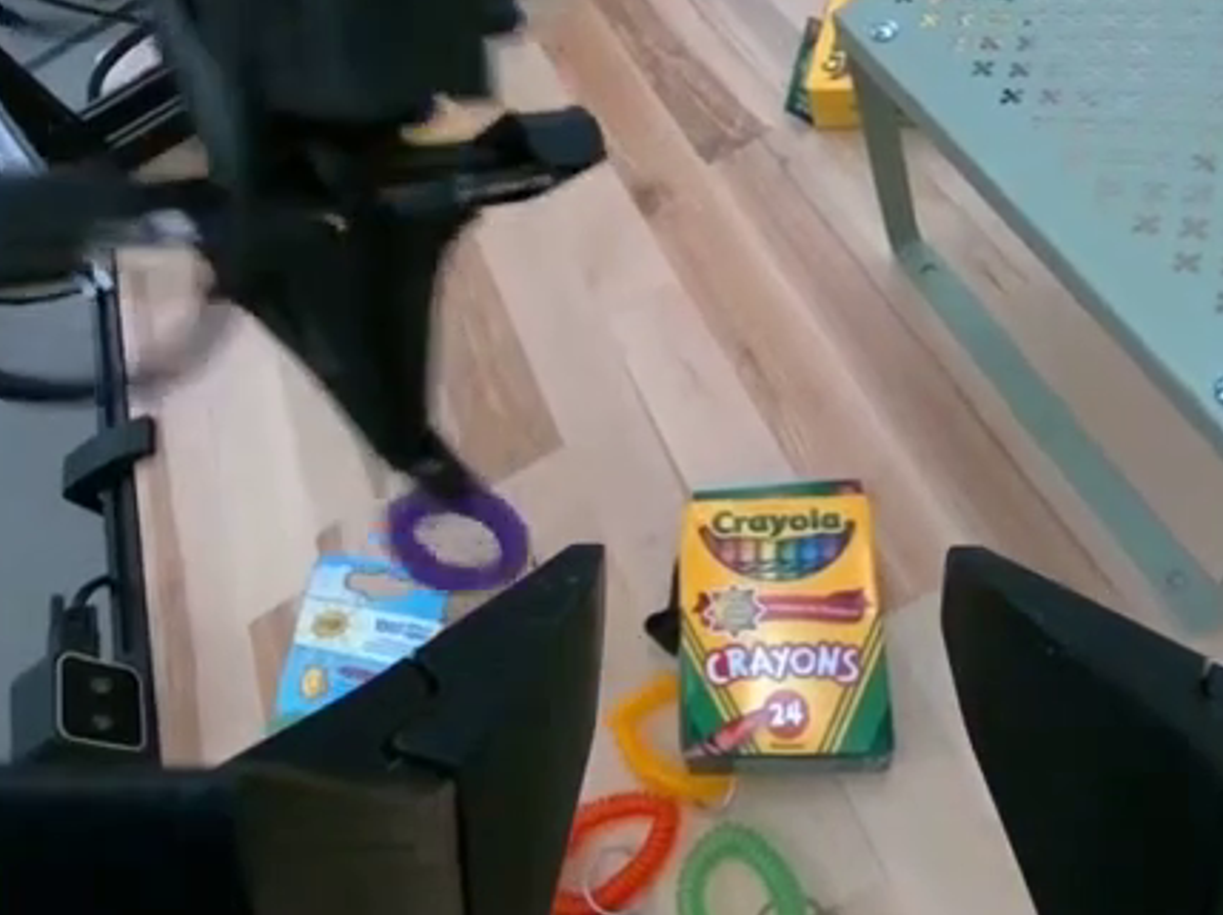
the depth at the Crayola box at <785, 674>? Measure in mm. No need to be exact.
Approximately 323 millimetres
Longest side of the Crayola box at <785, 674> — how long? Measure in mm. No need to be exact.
Approximately 104 millimetres
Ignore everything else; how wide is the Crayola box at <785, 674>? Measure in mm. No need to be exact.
Approximately 71 millimetres
